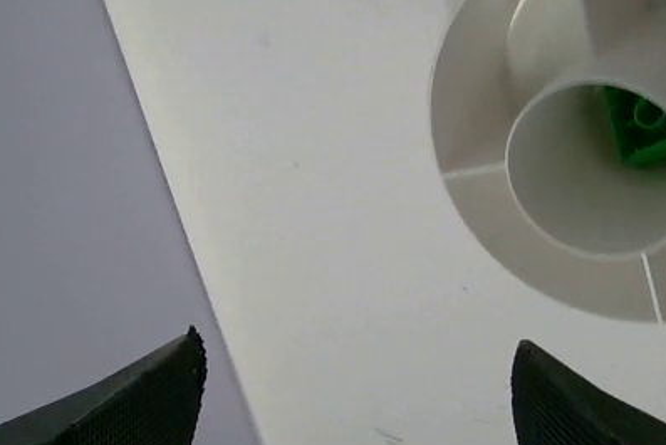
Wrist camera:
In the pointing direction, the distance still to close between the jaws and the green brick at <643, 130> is eleven centimetres.
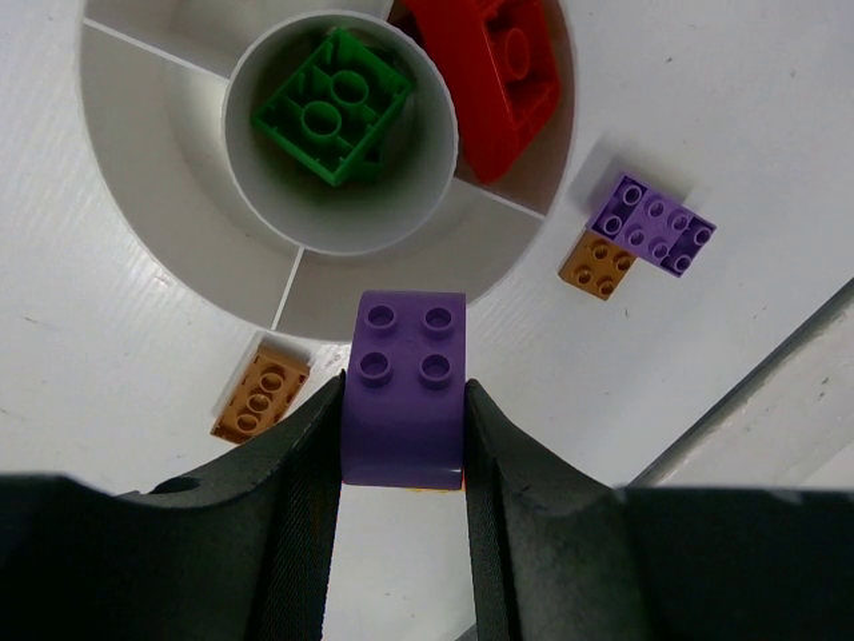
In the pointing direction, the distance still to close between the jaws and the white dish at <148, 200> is six centimetres.
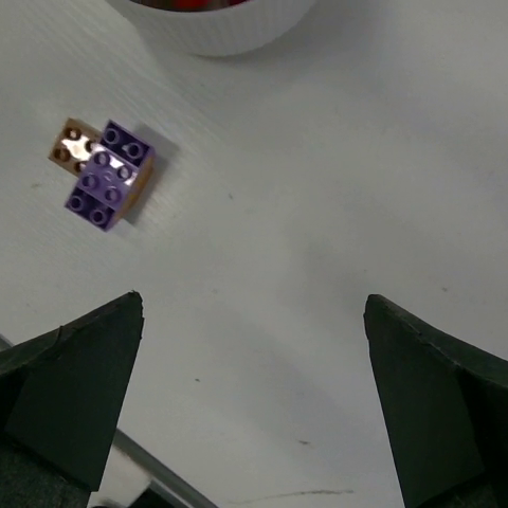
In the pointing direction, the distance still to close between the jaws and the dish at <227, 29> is thirteen centimetres.
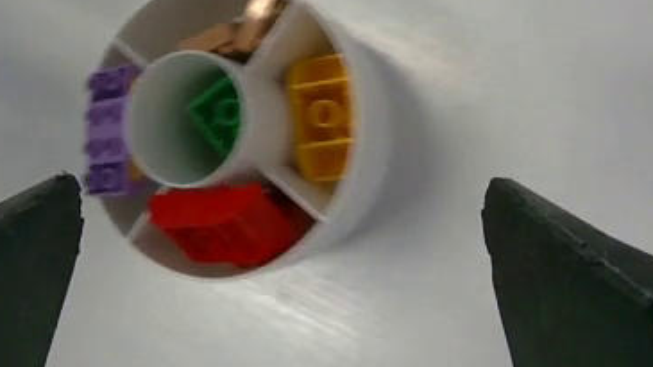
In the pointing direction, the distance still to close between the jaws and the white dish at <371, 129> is twelve centimetres.
